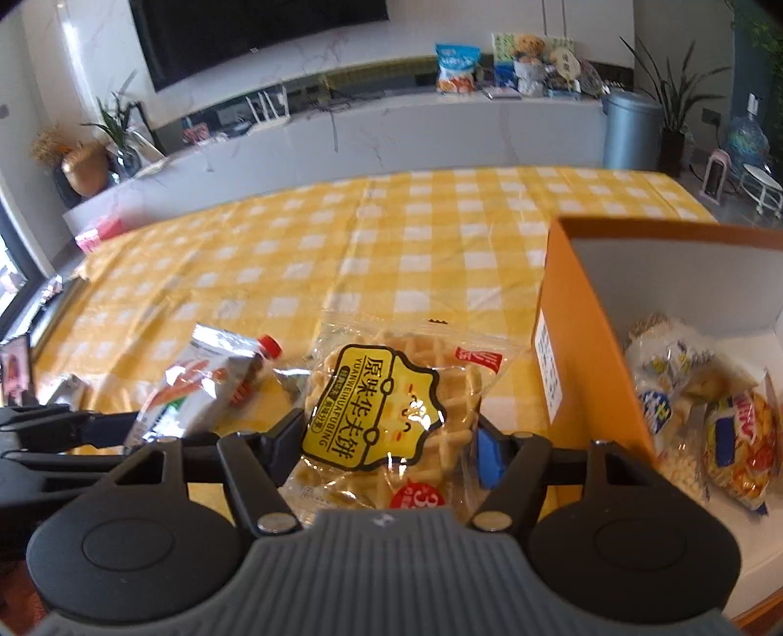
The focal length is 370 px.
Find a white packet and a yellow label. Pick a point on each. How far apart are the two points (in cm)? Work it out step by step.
White packet: pixel (195, 391), depth ~ 16.2 cm
Yellow label: pixel (387, 415), depth ~ 12.2 cm
Gap across the image ~ 9.4 cm
Depth gap = 16.2 - 12.2 = 4.0 cm
Distance = sqrt(gap across the image**2 + depth gap**2) = sqrt(9.4**2 + 4.0**2) = 10.2 cm
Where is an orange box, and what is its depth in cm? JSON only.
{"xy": [582, 343], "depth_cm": 15.0}
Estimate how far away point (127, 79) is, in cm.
122.5
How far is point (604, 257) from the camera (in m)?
0.190
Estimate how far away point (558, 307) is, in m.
0.185
